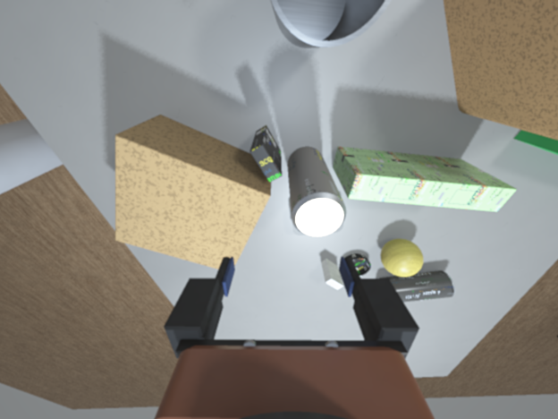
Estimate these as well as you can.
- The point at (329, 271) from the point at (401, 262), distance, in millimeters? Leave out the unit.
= 122
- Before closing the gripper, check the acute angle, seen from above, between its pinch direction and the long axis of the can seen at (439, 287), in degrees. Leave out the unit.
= 11
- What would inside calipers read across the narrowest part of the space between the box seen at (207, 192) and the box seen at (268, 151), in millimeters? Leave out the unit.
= 8
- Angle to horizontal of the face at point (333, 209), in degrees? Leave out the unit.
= 0
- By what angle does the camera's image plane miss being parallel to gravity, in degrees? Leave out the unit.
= 55
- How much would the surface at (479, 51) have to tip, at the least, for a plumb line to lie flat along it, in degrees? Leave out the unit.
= 0
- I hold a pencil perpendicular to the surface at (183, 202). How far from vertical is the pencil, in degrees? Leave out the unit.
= 0
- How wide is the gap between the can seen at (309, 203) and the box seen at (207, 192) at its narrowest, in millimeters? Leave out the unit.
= 21
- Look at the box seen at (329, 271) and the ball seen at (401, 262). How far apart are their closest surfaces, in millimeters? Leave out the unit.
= 81
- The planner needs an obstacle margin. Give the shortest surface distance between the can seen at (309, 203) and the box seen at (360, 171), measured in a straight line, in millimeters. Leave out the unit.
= 14
